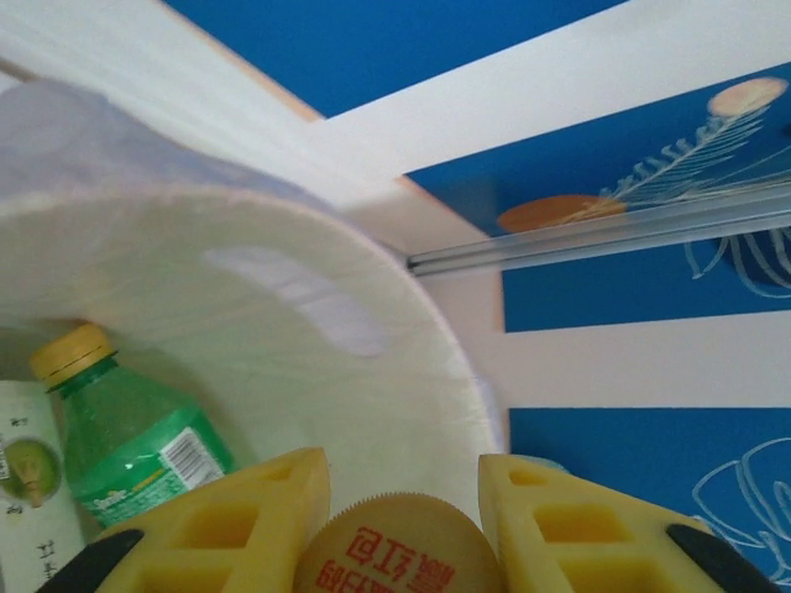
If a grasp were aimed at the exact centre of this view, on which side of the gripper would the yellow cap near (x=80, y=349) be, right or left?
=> left
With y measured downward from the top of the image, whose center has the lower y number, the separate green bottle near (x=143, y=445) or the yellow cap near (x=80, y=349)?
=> the yellow cap
